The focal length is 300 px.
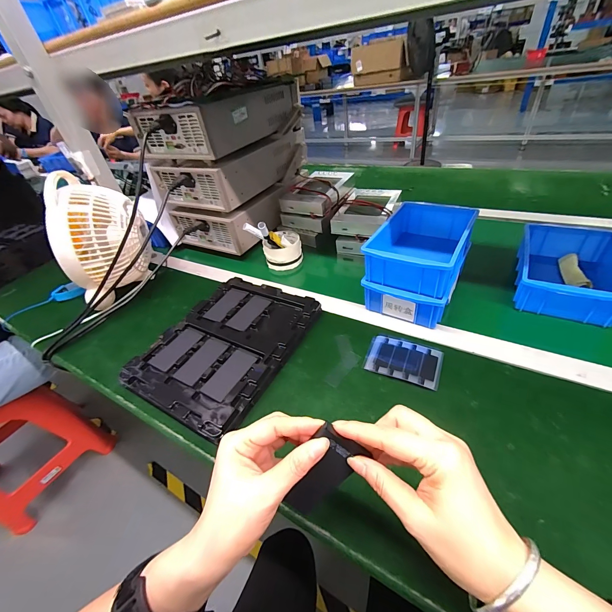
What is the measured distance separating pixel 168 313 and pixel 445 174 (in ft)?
3.114

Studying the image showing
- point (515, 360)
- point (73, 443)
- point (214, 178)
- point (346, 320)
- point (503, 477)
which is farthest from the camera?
point (73, 443)

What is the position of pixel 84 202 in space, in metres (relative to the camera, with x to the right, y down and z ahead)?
(-0.418, -0.195, 0.559)

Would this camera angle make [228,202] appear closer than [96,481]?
Yes

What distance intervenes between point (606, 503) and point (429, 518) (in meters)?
0.249

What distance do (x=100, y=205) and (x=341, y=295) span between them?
602 millimetres

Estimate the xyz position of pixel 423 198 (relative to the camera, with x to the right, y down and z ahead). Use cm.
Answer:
(36.1, -33.2, 91.2)

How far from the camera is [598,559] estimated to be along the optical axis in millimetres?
261

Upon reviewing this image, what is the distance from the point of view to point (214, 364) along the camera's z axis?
0.455 m

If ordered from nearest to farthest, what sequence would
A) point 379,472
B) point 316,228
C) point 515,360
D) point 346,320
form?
point 379,472
point 515,360
point 346,320
point 316,228

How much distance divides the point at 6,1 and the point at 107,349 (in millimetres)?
608

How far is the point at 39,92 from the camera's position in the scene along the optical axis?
58.0cm

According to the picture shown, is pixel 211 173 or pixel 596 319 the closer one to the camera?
pixel 596 319

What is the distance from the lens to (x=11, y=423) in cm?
117.7

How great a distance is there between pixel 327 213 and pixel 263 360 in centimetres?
41.6

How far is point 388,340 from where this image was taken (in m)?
0.471

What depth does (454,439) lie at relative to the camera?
21.0 cm

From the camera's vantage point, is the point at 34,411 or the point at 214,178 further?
the point at 34,411

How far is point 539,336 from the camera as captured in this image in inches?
21.79

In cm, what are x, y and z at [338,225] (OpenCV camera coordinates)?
(7.6, -18.6, 68.0)

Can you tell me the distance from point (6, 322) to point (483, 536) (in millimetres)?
883

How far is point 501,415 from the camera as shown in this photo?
1.193ft

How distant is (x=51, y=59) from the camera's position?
1.840ft
